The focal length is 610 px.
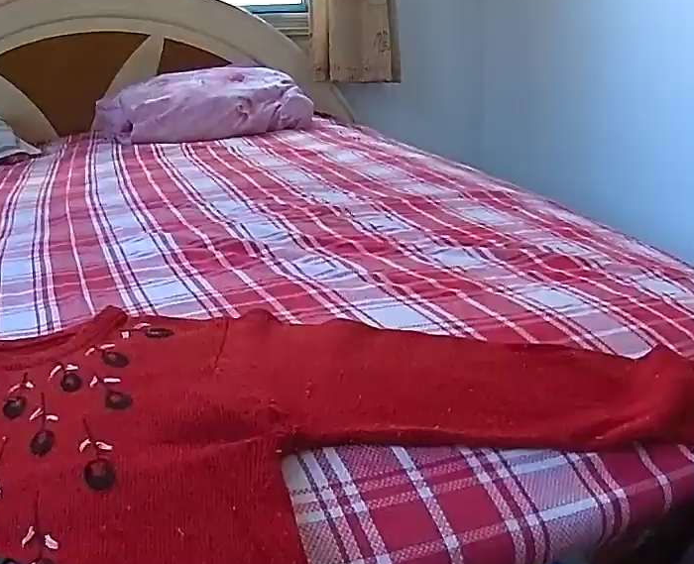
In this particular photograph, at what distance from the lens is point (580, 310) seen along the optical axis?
1.857 feet

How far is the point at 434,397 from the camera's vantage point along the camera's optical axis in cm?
41.8

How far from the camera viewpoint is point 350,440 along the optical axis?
37.7 centimetres

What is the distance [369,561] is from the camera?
304 mm

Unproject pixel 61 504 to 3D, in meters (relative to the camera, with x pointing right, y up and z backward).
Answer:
(-0.164, -0.125, -0.308)

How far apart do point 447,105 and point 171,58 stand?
3.587 ft

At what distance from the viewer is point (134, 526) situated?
0.30 meters

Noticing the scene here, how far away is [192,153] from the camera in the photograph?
138.5cm

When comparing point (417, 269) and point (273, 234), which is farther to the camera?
point (273, 234)

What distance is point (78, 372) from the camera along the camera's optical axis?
1.477ft

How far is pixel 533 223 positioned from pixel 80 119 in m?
1.58

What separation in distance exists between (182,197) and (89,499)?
753 millimetres

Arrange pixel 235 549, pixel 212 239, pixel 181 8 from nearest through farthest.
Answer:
pixel 235 549 → pixel 212 239 → pixel 181 8

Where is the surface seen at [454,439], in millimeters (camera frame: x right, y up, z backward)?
(71, -100, -383)

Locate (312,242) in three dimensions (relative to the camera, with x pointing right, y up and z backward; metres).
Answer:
(-0.042, 0.049, -0.759)

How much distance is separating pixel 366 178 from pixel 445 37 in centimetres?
146.5

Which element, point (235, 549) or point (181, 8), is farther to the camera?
point (181, 8)

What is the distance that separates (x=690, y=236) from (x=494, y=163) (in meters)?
1.01

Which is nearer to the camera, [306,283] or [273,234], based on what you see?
[306,283]

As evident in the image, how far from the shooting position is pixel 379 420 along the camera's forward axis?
39.1 cm

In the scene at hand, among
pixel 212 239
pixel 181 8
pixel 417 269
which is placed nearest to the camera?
pixel 417 269

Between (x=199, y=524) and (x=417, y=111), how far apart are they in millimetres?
2232

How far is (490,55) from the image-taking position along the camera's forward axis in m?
2.34
